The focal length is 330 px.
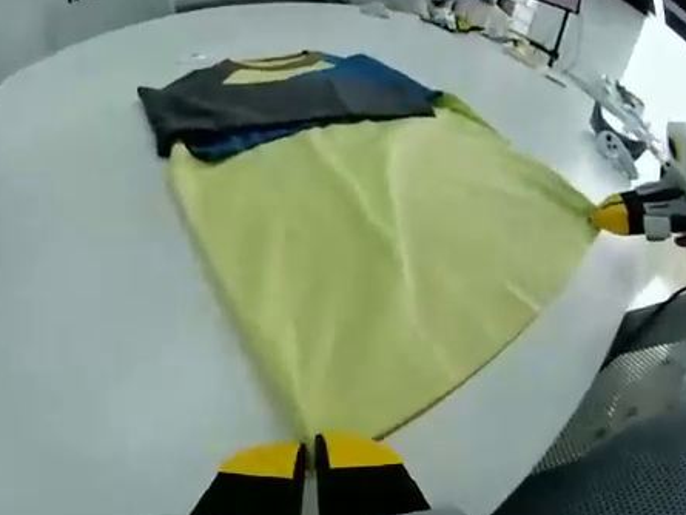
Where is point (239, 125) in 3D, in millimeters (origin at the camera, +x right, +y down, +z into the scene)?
(-80, -109, 242)

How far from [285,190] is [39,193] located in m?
0.22

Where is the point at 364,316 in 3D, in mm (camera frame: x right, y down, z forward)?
(12, 31, 169)

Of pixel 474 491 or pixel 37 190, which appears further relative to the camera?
pixel 37 190

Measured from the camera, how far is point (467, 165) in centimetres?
28.7

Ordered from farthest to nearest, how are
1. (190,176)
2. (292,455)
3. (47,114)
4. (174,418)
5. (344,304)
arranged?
(47,114) → (190,176) → (344,304) → (174,418) → (292,455)

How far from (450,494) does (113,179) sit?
300mm

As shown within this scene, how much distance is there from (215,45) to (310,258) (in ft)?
1.56

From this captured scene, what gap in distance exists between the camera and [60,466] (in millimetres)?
85

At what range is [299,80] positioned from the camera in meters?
0.34

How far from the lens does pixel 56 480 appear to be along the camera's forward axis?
8.0 centimetres

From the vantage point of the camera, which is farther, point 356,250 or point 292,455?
point 356,250

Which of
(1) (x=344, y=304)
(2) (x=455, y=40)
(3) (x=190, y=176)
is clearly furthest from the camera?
(2) (x=455, y=40)

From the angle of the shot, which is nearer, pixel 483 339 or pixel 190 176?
pixel 483 339

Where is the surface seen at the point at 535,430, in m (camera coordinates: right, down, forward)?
(0.115, 0.093, 0.145)

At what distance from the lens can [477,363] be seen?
0.17 meters

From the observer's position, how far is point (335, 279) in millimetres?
179

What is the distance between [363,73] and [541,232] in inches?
11.66

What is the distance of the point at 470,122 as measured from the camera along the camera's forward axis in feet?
1.18

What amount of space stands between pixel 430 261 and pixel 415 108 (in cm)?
21.4

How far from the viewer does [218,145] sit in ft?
0.76

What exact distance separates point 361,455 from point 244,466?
0.04 m

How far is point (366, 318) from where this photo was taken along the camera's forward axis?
0.17 m
